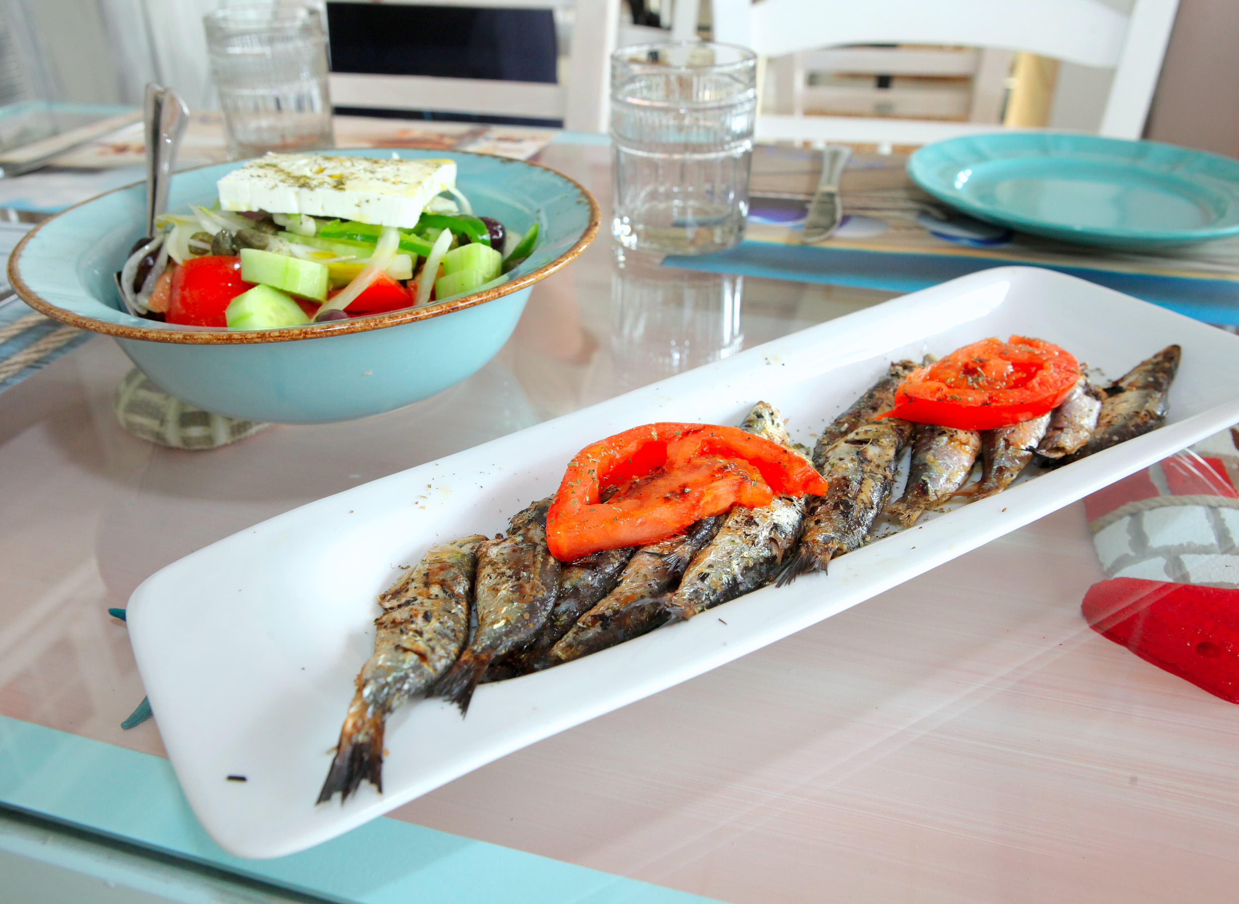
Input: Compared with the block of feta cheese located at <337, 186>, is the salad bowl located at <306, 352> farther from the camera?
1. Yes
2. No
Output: 2. No
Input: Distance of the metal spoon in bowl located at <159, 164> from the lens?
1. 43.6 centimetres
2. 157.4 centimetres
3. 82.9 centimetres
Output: 1. 43.6 centimetres
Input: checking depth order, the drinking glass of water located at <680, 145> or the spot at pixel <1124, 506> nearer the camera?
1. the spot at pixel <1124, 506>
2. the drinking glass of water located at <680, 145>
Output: 1. the spot at pixel <1124, 506>
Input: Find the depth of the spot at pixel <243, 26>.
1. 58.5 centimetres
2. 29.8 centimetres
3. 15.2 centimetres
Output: 1. 58.5 centimetres
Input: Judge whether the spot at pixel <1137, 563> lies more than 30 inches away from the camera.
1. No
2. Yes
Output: 1. No
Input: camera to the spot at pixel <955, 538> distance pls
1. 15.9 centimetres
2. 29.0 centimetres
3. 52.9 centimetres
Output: 2. 29.0 centimetres
